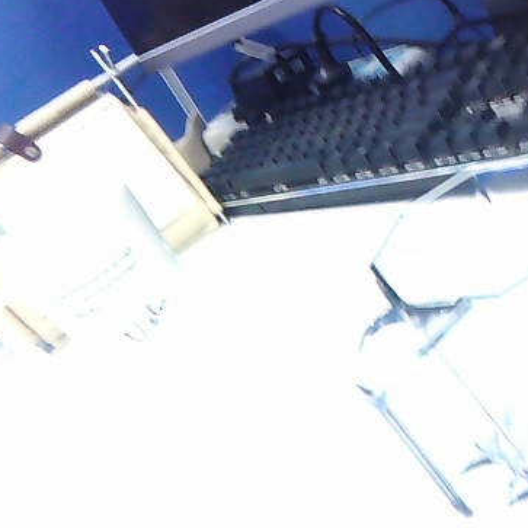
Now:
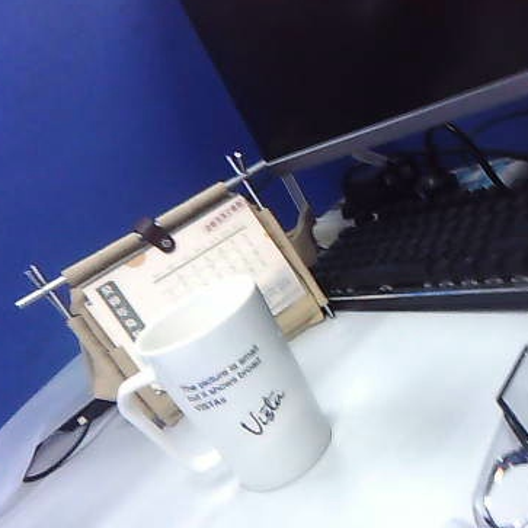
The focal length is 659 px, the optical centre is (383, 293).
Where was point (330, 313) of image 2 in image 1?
[225, 220]
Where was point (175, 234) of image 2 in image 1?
[40, 142]
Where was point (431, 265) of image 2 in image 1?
[324, 159]
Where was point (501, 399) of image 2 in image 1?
[373, 265]
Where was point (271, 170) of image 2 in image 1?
[144, 66]
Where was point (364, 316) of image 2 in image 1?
[260, 220]
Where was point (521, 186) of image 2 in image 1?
[414, 72]
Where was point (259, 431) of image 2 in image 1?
[143, 338]
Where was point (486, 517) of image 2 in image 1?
[359, 384]
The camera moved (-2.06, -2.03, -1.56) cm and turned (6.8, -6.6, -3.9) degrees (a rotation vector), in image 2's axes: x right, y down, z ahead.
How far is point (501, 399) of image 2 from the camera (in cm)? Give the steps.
In image 1: (373, 265)
Lens distortion: small
Without the rotation = (373, 265) rotated by (-6.8, 6.6, 3.9) degrees = (448, 345)
Parallax in y = 345 - 399 = -54 px
Pixels from centre = 345 - 293 = 52 px
Depth = (focal length × move down - pixels from centre × move ahead) / parallax = (659 × (-2.03) - 52 × (-1.56)) / (-54) = (-1337.77 - (-81.12)) / (-54) = -1256.65 / (-54) = 23.3 cm
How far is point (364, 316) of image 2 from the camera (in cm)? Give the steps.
In image 1: (260, 220)
Lens distortion: small
Without the rotation = (260, 220) rotated by (-6.8, 6.6, 3.9) degrees = (340, 294)
Parallax in x = 340 - 364 = -24 px
Pixels from centre = 340 - 383 = -43 px
Depth = (focal length × move right - pixels from centre × move ahead) / parallax = (659 × (-2.06) - (-43) × (-1.56)) / (-24) = (-1357.54 - 67.08) / (-24) = -1424.62 / (-24) = 59.4 cm
